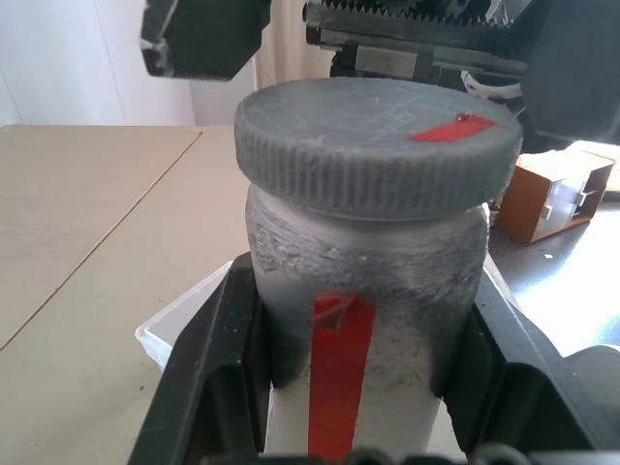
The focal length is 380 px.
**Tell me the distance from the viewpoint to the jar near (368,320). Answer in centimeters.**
The jar near (368,320) sits about 5.9 centimeters away.

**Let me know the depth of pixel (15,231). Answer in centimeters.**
I'd say 39.1 centimeters.

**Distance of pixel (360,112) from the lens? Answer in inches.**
It's about 2.4 inches away.

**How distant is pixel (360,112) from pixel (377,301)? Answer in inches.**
~1.2 inches

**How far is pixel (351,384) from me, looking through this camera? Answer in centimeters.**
6.6 centimeters or so.

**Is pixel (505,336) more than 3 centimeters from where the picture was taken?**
yes

